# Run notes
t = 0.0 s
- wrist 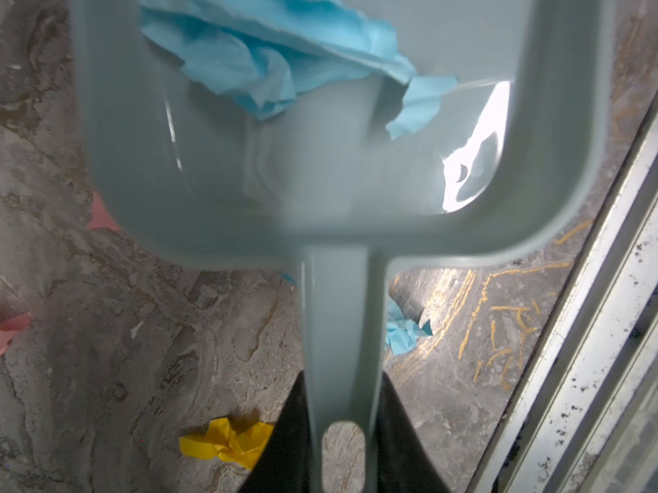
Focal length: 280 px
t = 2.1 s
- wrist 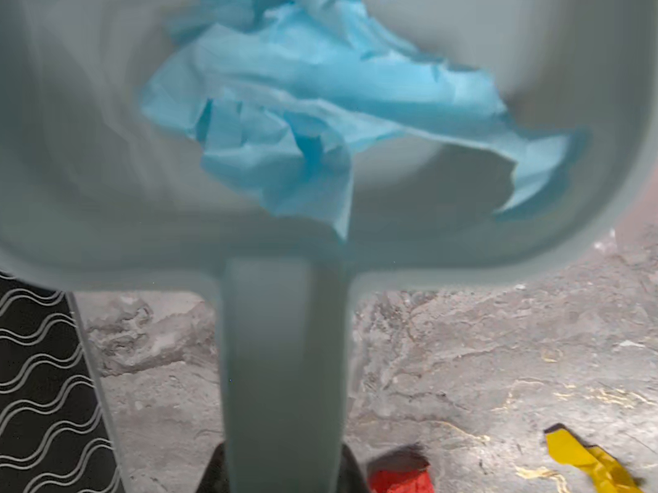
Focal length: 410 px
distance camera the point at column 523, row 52 3.1 inches
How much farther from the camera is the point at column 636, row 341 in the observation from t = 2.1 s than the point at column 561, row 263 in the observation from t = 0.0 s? 7.3 inches
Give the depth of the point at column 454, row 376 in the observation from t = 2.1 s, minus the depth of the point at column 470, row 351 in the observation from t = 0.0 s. 8.0 inches
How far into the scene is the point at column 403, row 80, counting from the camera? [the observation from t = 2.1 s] 3.0 inches
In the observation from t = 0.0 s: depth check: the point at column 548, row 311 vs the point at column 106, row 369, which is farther the point at column 106, row 369
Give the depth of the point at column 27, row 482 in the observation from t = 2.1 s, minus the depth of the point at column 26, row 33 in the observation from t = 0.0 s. 10.7 inches
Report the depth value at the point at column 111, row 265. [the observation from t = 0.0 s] 7.4 inches
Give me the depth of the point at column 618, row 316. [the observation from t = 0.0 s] 5.7 inches
